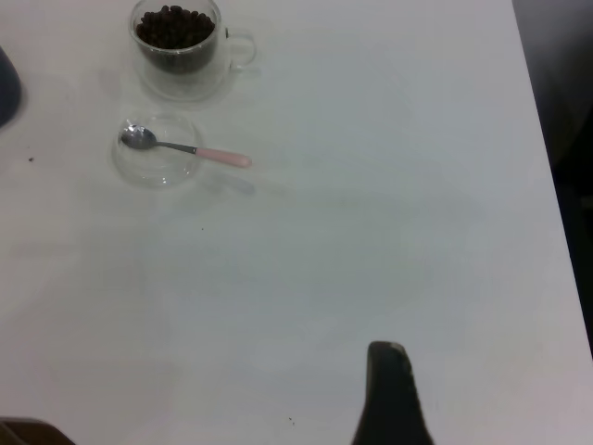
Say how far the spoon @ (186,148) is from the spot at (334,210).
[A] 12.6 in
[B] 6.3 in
[B] 6.3 in
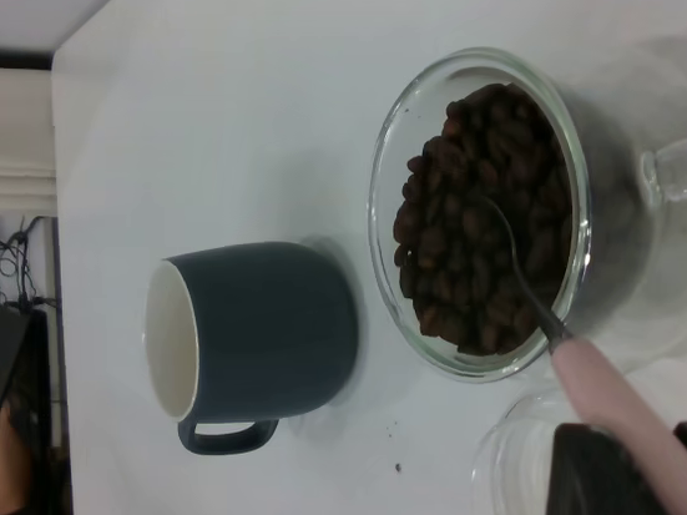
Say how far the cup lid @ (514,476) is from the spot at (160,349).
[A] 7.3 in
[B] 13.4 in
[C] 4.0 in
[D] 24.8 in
[A] 7.3 in
